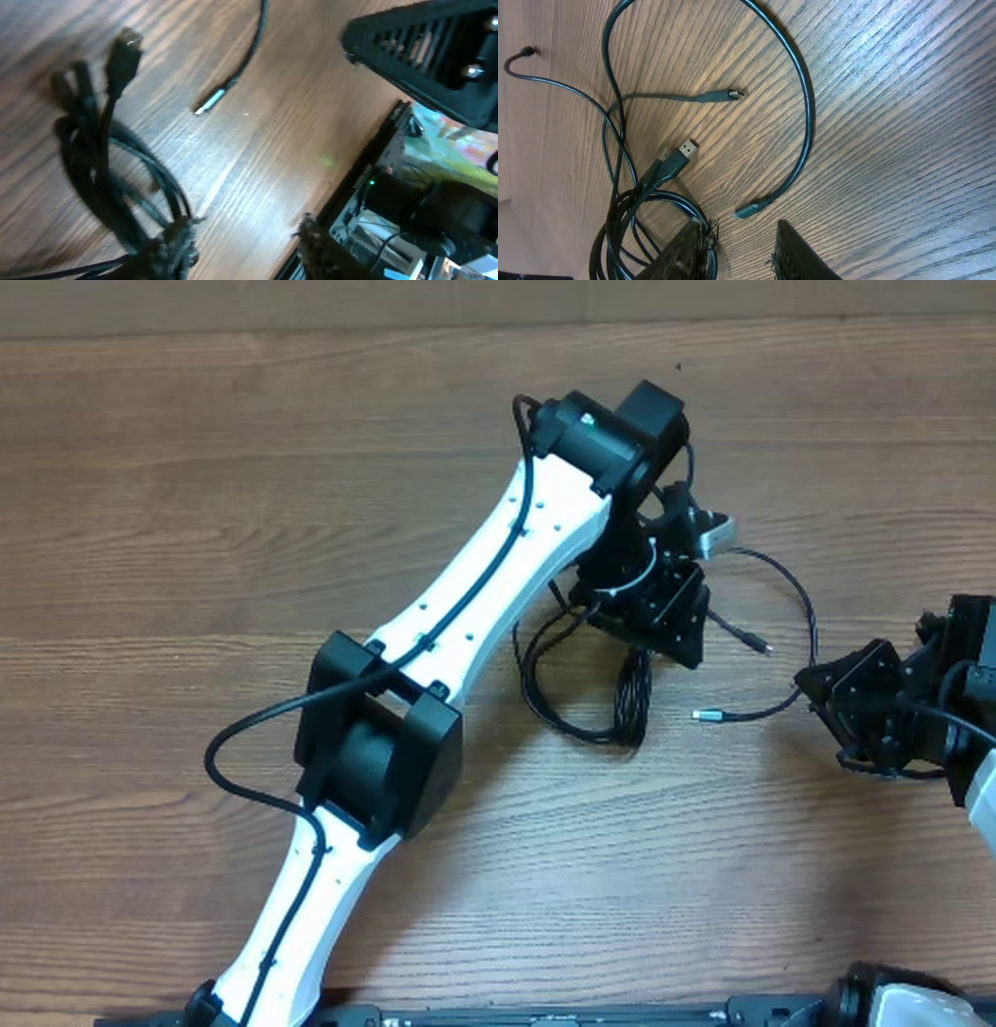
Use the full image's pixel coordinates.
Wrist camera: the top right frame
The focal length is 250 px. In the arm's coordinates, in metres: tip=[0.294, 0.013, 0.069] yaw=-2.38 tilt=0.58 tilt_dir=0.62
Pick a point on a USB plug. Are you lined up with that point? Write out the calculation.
USB plug: at (681, 152)
Where the gripper would land: (814, 159)
Offset right in the picture ≈ -0.114 m
Offset up in the picture ≈ -0.020 m, after correcting for the viewing angle (in raw pixels, the point is above the landing spot)
Picture right, in the arm's axes = (cos(yaw), sin(yaw)) = (cos(-2.38), sin(-2.38)) = (-0.724, -0.690)
Picture up, in the arm's axes = (-sin(yaw), cos(yaw)) = (0.690, -0.724)
Move = offset right × picture right + offset up × picture up = -0.114 × (-0.724, -0.690) + (-0.020) × (0.690, -0.724) = (0.069, 0.093) m
Target = tip + move = (0.294, 0.013) + (0.069, 0.093) = (0.363, 0.106) m
Length of the move = √(0.069² + 0.093²) = 0.116 m
Lined up (within 0.02 m)? 0.116 ≥ 0.02, so no
